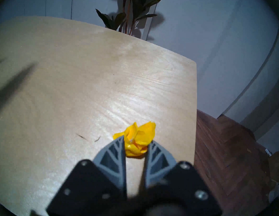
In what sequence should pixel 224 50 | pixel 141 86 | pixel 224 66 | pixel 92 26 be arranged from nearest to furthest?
pixel 141 86
pixel 92 26
pixel 224 50
pixel 224 66

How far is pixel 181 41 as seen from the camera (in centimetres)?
129.5

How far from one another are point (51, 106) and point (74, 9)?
86.25 inches

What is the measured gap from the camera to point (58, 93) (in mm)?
139

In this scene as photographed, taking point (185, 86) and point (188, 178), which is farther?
point (185, 86)

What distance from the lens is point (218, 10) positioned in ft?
3.115

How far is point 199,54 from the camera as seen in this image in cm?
130.0

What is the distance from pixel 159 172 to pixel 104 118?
87 mm

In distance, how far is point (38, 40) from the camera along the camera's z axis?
0.780ft

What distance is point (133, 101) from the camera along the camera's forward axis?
16.4 cm

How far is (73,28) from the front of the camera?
13.37 inches

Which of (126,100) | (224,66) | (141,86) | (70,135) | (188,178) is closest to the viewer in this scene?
(188,178)

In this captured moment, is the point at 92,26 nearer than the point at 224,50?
Yes

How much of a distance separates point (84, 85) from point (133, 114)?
0.274 feet

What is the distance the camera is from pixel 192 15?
1087 millimetres

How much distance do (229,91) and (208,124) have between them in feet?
1.472

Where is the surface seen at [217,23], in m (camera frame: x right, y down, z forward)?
(0.825, -0.894, 1.034)

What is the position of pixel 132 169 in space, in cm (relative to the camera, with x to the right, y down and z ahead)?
(-0.6, 5.5, 9.9)

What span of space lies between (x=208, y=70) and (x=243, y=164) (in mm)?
1110

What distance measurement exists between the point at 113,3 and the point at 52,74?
148.0 cm

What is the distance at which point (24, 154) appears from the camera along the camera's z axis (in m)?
0.080

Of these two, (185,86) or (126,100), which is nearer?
(126,100)

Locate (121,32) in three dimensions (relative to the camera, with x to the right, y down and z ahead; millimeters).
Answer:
(-195, -863, 1240)
